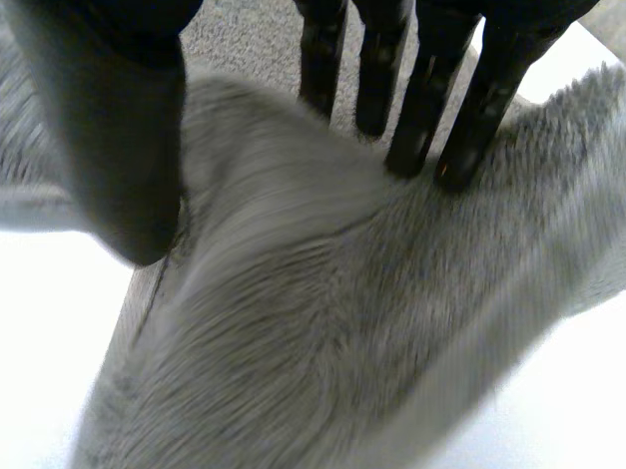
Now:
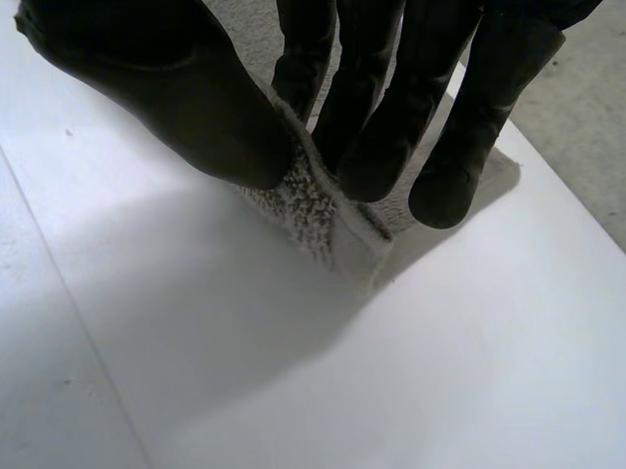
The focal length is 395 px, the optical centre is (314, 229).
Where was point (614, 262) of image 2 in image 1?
out of view
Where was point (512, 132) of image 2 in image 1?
out of view
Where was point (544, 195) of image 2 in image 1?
out of view
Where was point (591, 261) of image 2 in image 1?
out of view
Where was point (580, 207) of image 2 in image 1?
out of view
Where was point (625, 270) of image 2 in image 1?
out of view
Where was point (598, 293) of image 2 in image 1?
out of view
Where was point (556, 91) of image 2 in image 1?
out of view
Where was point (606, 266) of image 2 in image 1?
out of view
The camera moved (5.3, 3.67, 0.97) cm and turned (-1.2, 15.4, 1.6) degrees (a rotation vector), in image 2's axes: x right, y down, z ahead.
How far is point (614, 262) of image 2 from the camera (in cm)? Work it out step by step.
In image 1: out of view, so can't triangulate
Depth ≈ 42.3 cm
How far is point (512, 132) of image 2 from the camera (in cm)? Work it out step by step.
In image 1: out of view, so can't triangulate
Depth ≈ 49.3 cm
